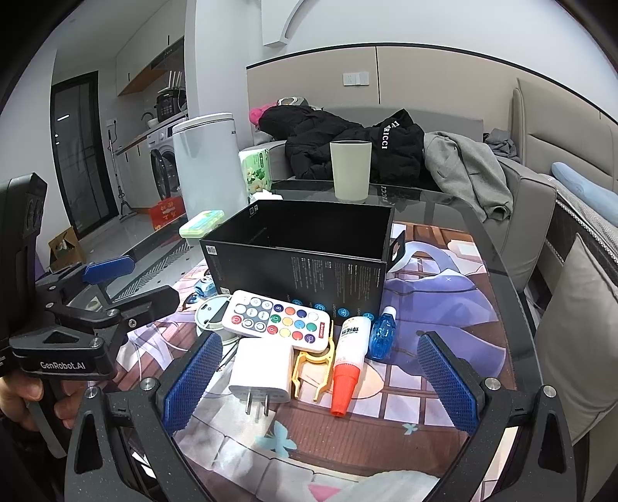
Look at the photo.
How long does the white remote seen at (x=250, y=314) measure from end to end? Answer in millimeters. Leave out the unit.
87
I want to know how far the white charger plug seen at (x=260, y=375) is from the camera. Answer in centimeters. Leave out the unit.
14.3
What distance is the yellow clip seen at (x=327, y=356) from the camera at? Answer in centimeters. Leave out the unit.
17.8
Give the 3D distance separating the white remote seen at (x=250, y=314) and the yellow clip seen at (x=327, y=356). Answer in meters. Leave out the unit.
0.070
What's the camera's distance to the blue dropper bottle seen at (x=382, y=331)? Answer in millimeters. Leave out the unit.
166
